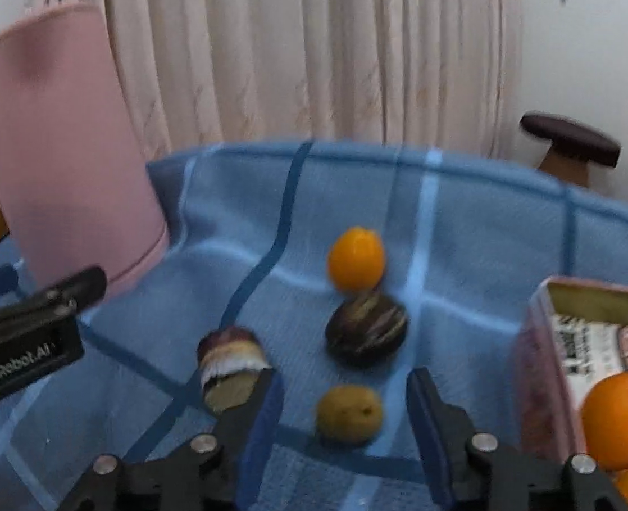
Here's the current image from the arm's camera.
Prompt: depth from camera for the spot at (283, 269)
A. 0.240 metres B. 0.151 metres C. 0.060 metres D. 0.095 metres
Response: A

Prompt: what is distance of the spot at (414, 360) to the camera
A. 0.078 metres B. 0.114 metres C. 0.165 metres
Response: C

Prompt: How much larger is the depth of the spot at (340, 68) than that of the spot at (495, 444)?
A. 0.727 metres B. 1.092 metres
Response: B

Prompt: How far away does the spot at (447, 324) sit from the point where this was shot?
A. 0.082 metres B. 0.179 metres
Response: B

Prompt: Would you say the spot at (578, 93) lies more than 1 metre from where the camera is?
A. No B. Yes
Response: B

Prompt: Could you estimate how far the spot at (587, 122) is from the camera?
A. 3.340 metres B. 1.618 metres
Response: B

